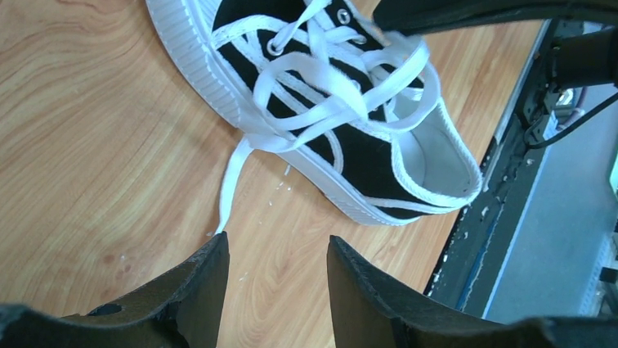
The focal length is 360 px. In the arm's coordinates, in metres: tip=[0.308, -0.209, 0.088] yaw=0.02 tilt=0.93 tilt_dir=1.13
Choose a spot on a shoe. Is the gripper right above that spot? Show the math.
Shoe: at (324, 85)
Where the gripper would land: (208, 217)
Gap right in the image ≈ 0.029 m
Gap up in the image ≈ 0.069 m
Image right, in the arm's axes = (cos(yaw), sin(yaw)) = (cos(0.02), sin(0.02)) = (1.000, 0.020)
Image up, in the arm's axes = (-sin(yaw), cos(yaw)) = (-0.020, 1.000)
Move = gap right × image right + gap up × image up = 0.029 × (1.000, 0.020) + 0.069 × (-0.020, 1.000) = (0.028, 0.070) m
Target = tip + move = (0.308, -0.209) + (0.028, 0.070) = (0.336, -0.139) m
Length of the move = √(0.028² + 0.070²) = 0.075 m
Lined up (within 0.02 m)? 0.075 ≥ 0.02, so no
